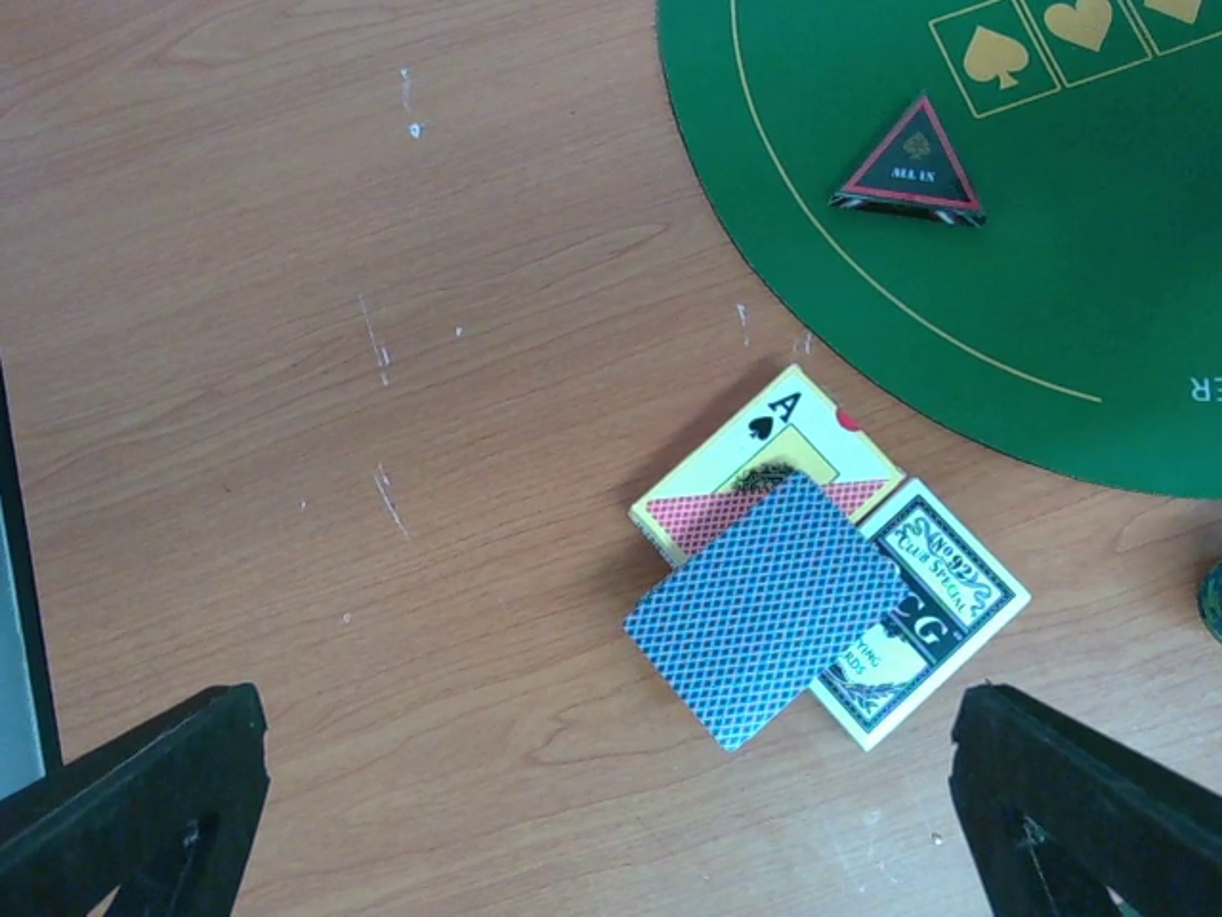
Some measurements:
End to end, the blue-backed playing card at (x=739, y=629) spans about 3.5 inches.
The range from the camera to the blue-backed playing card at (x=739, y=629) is 10.9 inches.
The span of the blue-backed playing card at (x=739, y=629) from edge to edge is 2.4 inches.
